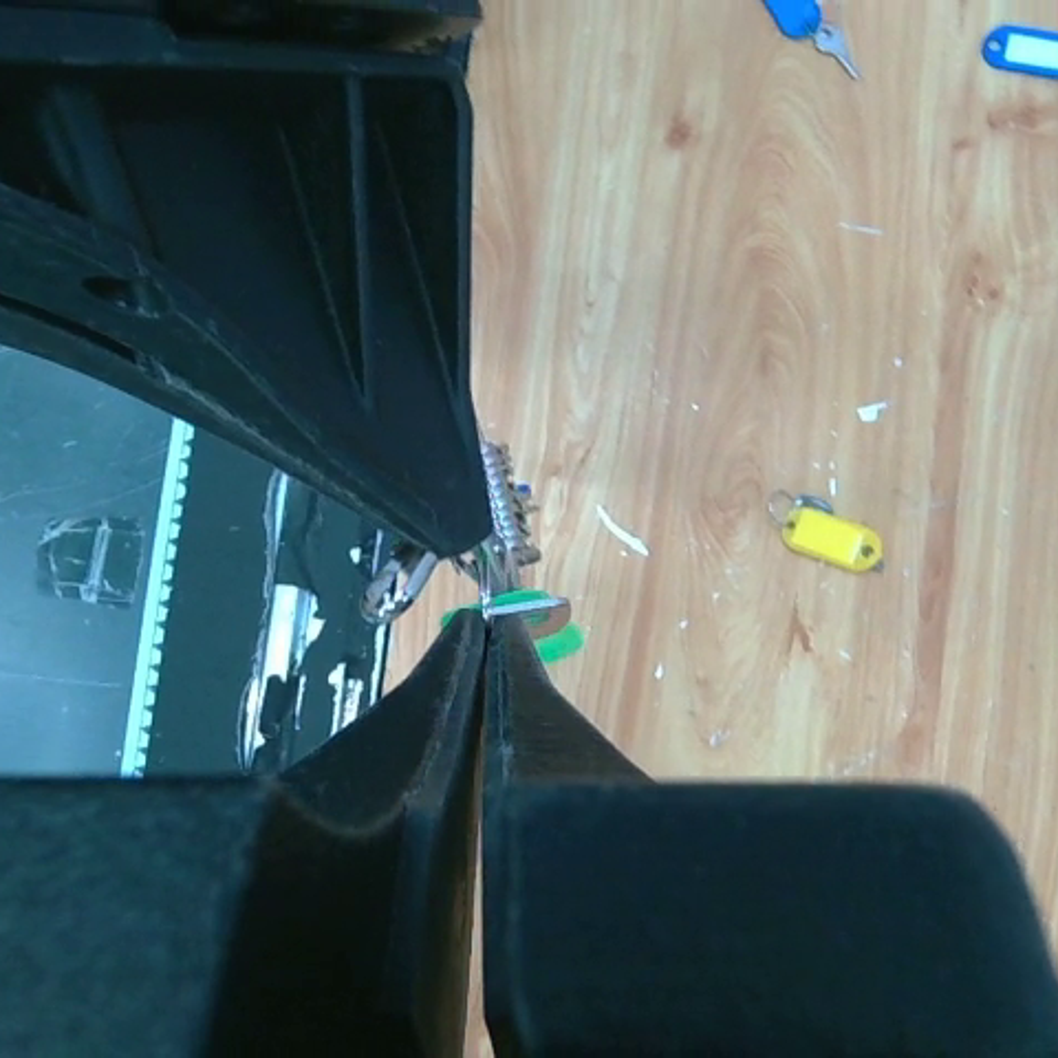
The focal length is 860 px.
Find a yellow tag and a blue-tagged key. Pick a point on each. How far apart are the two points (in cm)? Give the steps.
Yellow tag: at (818, 534), depth ~ 41.8 cm
Blue-tagged key: at (1019, 49), depth ~ 42.8 cm
Offset across the image ~ 26.7 cm
Depth offset = 42.8 - 41.8 = 1.0 cm
Total distance = sqrt(offset across the image**2 + depth offset**2) = sqrt(26.7**2 + 1.0**2) = 26.7 cm
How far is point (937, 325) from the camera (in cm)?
42.7
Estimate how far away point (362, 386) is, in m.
0.132
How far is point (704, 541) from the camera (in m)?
0.430
